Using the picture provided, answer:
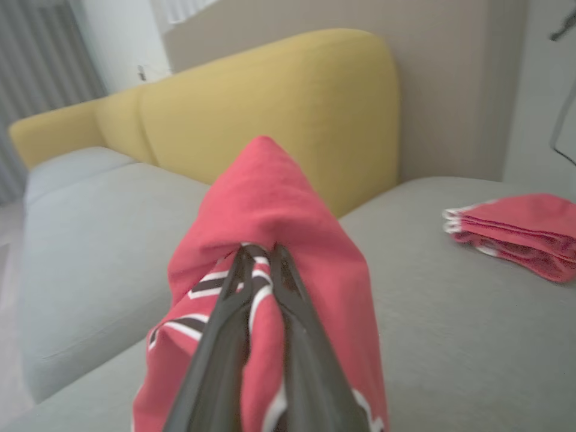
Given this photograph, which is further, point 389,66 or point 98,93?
point 98,93

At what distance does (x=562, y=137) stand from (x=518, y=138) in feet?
0.304

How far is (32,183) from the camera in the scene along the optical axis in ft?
4.823

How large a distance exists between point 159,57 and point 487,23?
1636mm

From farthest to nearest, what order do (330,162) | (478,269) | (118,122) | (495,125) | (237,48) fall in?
(118,122) → (237,48) → (495,125) → (330,162) → (478,269)

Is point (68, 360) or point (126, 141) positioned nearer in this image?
point (68, 360)

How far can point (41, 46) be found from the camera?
2532 mm

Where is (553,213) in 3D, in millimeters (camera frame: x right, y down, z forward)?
(343, -3, 397)

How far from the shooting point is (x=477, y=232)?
0.376 meters

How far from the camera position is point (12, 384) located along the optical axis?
74.0cm

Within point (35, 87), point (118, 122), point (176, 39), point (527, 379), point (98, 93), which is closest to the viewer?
point (527, 379)

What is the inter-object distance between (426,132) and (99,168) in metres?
1.429

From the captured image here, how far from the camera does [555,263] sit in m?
0.326

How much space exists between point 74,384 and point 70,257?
0.373 m

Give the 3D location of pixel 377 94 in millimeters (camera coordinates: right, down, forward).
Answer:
(187, -255, 644)

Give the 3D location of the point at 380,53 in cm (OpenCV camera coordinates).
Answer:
(19.1, -33.9, 63.7)

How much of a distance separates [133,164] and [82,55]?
2.346 meters

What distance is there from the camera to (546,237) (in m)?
0.331

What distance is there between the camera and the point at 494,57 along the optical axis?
607 millimetres

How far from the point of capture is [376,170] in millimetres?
718

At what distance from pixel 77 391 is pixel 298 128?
0.547 meters

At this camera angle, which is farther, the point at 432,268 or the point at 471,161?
the point at 471,161

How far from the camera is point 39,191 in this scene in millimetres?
1258
